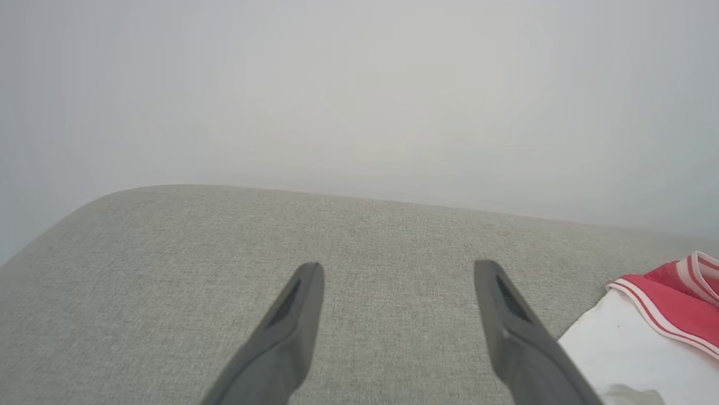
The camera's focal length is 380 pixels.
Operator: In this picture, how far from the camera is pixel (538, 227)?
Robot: The depth is 34.3 centimetres.
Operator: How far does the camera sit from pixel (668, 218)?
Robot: Depth: 53.3 centimetres.
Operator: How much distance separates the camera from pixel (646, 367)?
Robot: Estimated at 20.5 centimetres.
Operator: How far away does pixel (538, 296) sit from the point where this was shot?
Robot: It's roughly 26.1 centimetres from the lens.
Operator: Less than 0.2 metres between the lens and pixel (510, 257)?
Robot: no
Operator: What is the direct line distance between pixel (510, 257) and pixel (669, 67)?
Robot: Straight line: 34.7 centimetres.
